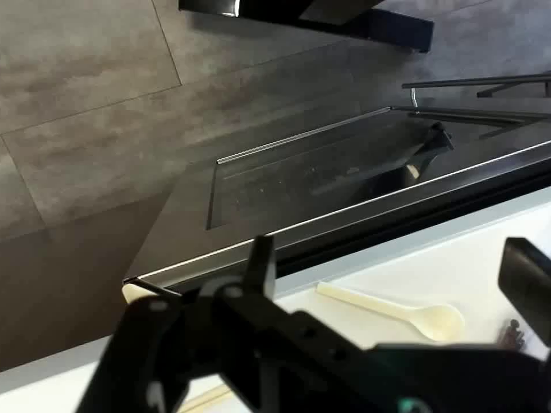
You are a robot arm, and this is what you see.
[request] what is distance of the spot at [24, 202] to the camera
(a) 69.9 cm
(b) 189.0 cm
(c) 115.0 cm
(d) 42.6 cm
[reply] (c)
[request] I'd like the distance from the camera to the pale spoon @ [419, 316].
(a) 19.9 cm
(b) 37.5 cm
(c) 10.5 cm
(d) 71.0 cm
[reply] (b)
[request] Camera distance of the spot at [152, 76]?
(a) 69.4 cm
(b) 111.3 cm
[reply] (b)
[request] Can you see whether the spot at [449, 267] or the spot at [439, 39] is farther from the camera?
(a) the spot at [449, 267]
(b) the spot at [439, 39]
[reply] (b)
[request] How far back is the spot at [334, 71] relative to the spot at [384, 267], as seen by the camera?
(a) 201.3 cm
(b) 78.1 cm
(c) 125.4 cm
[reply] (b)
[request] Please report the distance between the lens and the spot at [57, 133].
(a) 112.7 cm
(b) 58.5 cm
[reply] (a)
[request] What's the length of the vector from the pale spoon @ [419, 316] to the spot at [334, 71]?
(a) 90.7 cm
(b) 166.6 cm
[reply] (a)
